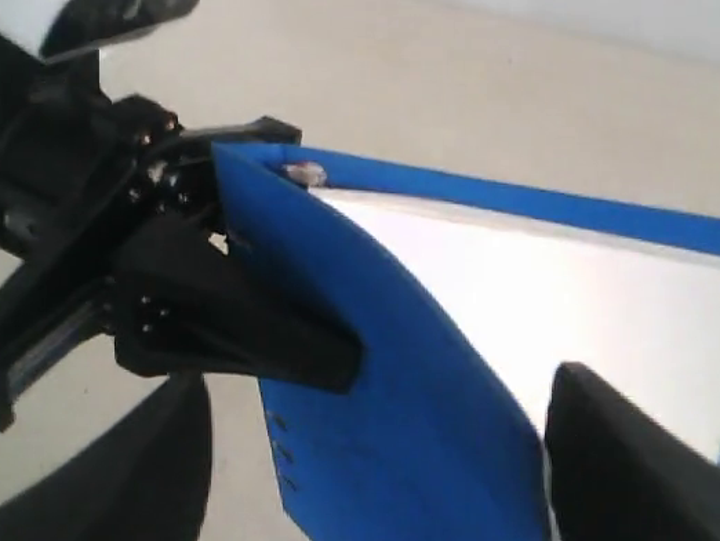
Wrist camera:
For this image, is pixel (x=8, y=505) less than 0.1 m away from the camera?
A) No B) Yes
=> B
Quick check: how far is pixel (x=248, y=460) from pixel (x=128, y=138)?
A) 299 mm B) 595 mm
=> A
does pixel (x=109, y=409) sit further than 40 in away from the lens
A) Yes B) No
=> B
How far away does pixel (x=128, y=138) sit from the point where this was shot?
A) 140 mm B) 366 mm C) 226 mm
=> C
